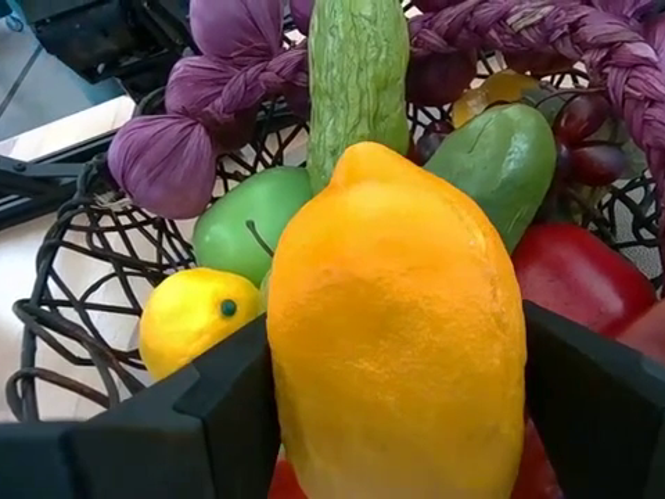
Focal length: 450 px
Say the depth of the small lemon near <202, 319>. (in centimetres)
17.4 centimetres from the camera.

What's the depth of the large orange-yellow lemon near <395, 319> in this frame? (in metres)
That's 0.076 metres.

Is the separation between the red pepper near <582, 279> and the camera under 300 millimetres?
yes

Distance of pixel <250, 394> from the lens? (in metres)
Approximately 0.074 metres.

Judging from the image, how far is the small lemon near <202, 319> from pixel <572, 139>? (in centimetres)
roughly 15.8 centimetres

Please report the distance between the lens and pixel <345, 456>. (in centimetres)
Looks like 8.2 centimetres.

